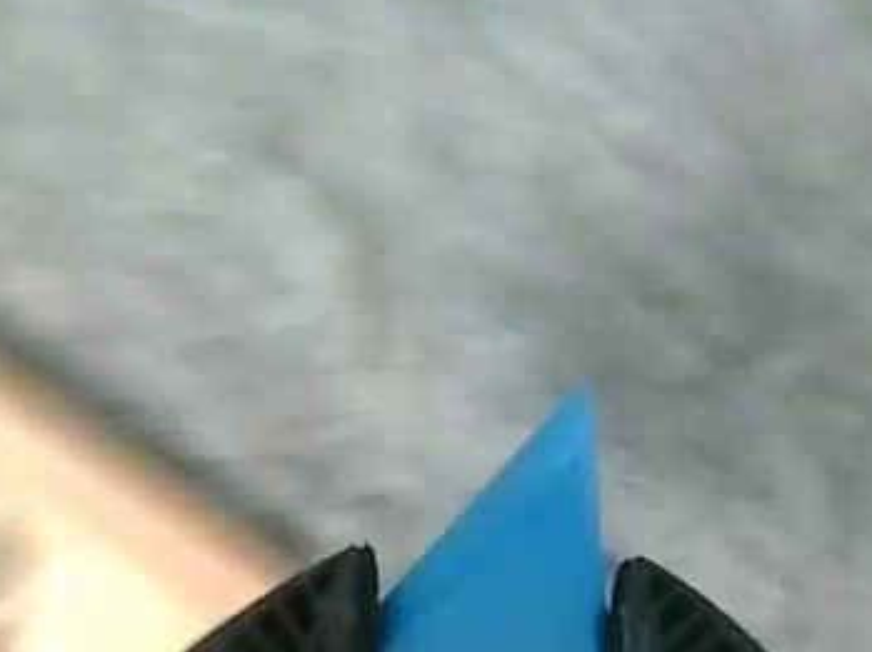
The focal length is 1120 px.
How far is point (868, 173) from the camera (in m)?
0.15
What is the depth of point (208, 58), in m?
0.14
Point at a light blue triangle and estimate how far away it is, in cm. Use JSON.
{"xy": [500, 593], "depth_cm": 12.0}
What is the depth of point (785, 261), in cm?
15.2
